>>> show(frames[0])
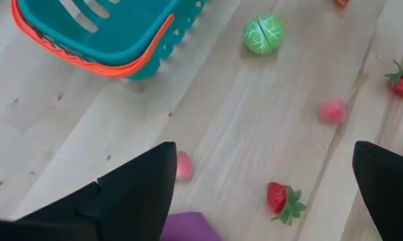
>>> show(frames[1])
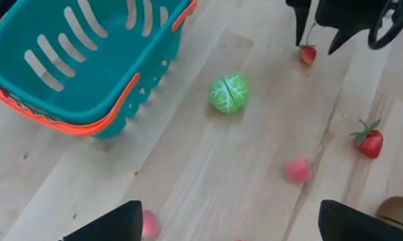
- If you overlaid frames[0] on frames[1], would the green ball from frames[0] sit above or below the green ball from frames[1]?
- Above
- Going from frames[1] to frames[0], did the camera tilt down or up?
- Down
